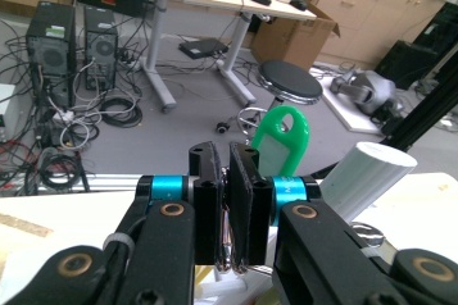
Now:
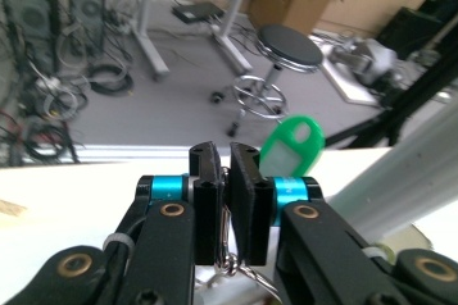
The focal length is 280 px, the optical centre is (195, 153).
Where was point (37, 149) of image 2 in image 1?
[51, 177]
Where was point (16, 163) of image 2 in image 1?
[30, 191]
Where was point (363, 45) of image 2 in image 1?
[362, 76]
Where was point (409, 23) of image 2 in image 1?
[406, 55]
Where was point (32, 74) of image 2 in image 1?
[49, 108]
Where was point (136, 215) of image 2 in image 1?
on the gripper
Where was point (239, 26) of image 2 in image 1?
[242, 60]
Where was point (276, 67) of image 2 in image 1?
[278, 99]
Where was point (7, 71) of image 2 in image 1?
[26, 105]
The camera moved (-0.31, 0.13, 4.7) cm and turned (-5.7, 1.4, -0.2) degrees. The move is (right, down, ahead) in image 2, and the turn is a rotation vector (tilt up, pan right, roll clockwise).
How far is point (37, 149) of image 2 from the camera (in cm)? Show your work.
In image 1: (51, 177)
Lens distortion: small
Without the rotation = (51, 177) rotated by (5.7, -1.4, 0.2) degrees = (43, 149)
Shift in x = 43 - 37 = 6 px, too small to triangulate
Estimated depth ≈ 102.5 cm
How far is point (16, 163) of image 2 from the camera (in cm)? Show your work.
In image 1: (30, 191)
Lens distortion: small
Without the rotation = (30, 191) rotated by (5.7, -1.4, 0.2) degrees = (22, 163)
Shift in x = 22 - 16 = 6 px, too small to triangulate
Estimated depth ≈ 97.4 cm
